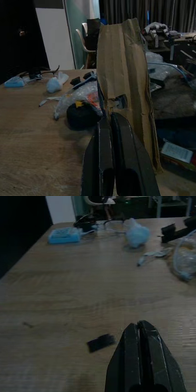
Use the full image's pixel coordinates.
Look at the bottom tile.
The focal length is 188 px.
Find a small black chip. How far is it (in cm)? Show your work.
Position in the image: (101, 343)
Endpoints: (87, 347), (114, 337)
Span in the image = √((114 − 87)² + (347 − 337)²) = 29 px
Actual span ≈ 3.6 cm
Distance = focal length × actual span / span in the image = 188 × 3.6 / 29 = 23.3 cm
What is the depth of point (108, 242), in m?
0.496
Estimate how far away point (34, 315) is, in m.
0.286
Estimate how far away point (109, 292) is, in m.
0.320
